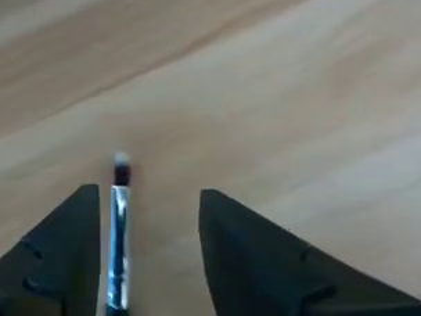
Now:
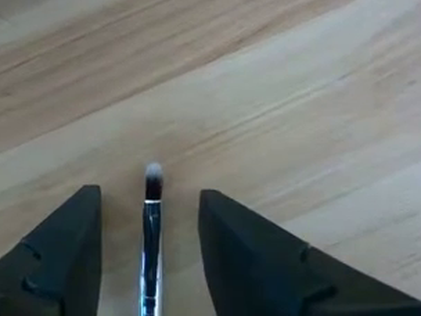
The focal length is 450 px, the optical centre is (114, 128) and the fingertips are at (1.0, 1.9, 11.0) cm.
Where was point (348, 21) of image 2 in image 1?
[307, 18]
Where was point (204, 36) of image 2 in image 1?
[172, 35]
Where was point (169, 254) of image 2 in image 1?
[139, 237]
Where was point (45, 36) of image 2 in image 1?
[32, 37]
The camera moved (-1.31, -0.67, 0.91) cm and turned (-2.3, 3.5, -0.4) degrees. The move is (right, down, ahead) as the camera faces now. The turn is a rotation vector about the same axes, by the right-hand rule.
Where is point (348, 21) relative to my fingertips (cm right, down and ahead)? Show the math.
In image 1: (307, 18)
Lens distortion: small
With the camera's turn undone = (307, 18) rotated by (2.3, -3.5, 0.4) degrees = (278, 3)
Shift in x = 278 - 348 = -70 px
Pixels from centre = 278 - 114 = 164 px
Depth = (focal length · move right - pixels from centre · move ahead) / shift = (450 · (-1.31) - 164 · 0.91) / (-70) = (-589.5 - 149.24) / (-70) = -738.74 / (-70) = 10.6 cm
Right of the camera = (x - centre x) · depth / focal length = (348 - 114) · 10.6 / 450 = 5.5 cm
Down from the camera = (y - centre y) · depth / focal length = (21 - 128) · 10.6 / 450 = -2.5 cm
From the fingertips = (right, down, depth) - fingertips = (5.5, -2.5, 10.6) - (1.0, 1.9, 11.0) = (4.5, -4.4, -0.4) cm
Between the fingers? no
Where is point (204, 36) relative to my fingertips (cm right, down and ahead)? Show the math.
In image 1: (172, 35)
Lens distortion: small
With the camera's turn undone = (172, 35) rotated by (2.3, -3.5, 0.4) degrees = (145, 17)
Shift in x = 145 - 204 = -59 px
Pixels from centre = 145 - 114 = 31 px
Depth = (focal length · move right - pixels from centre · move ahead) / shift = (450 · (-1.31) - 31 · 0.91) / (-59) = (-589.5 - 28.21) / (-59) = -617.71 / (-59) = 10.5 cm
Right of the camera = (x - centre x) · depth / focal length = (204 - 114) · 10.5 / 450 = 2.1 cm
Down from the camera = (y - centre y) · depth / focal length = (36 - 128) · 10.5 / 450 = -2.1 cm
From the fingertips = (right, down, depth) - fingertips = (2.1, -2.1, 10.5) - (1.0, 1.9, 11.0) = (1.1, -4.0, -0.5) cm
Between the fingers? no
